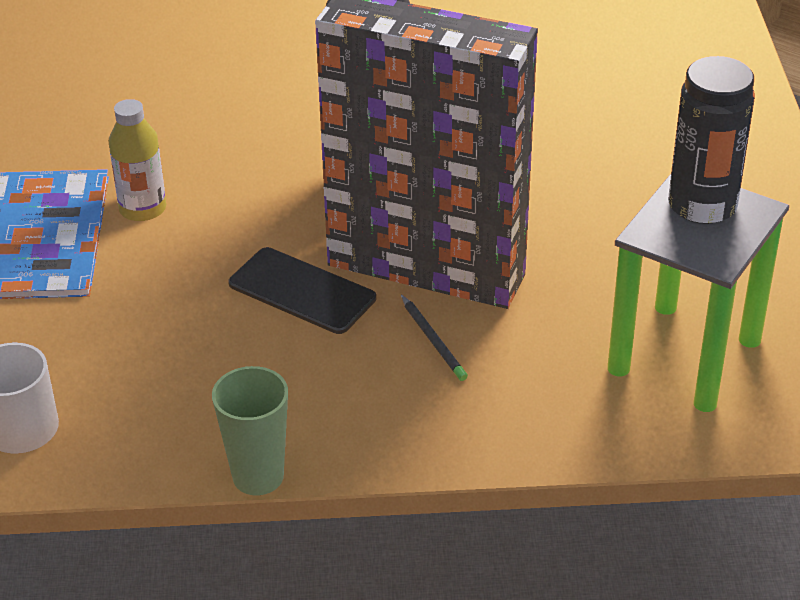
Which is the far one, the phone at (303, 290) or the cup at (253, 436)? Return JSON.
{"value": "phone"}
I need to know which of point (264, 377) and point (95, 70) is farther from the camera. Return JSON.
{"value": "point (95, 70)"}
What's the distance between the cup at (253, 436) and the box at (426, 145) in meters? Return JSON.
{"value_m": 0.35}
